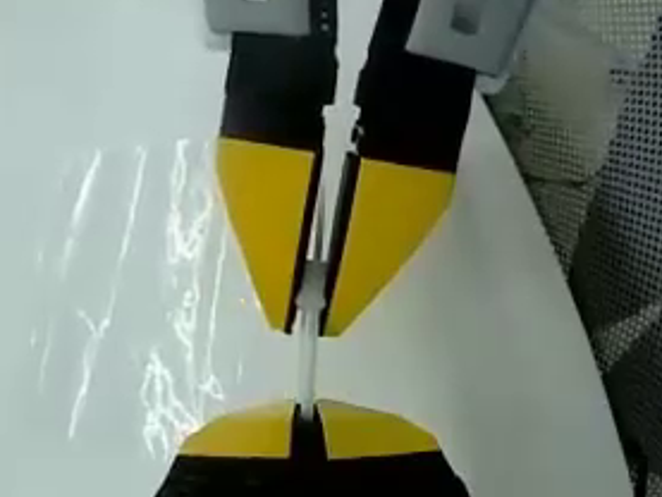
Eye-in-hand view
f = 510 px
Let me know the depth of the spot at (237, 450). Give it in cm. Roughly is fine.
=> 9 centimetres
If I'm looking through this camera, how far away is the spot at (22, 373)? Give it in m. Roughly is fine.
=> 0.24 metres
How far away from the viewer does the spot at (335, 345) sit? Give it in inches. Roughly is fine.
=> 9 inches
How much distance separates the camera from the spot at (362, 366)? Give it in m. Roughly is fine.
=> 0.22 metres
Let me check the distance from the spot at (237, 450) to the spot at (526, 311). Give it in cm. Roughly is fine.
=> 16 centimetres
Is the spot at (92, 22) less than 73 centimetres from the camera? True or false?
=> True
